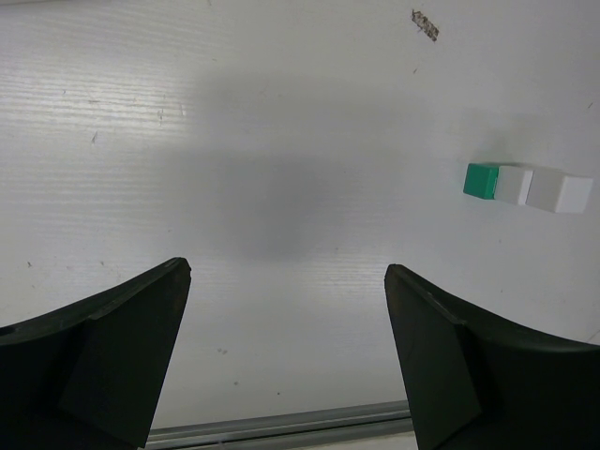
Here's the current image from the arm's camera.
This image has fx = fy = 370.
Sideways adjustment for the teal cube @ (481, 180)?
a: 17.2 centimetres left b: 17.2 centimetres right
b

Sideways adjustment for the white cube @ (544, 190)?
a: 20.2 centimetres right b: 20.2 centimetres left
a

Still short of the white cube @ (544, 190) after the jaws advance 20 centimetres straight ahead?
a: Yes b: No
b

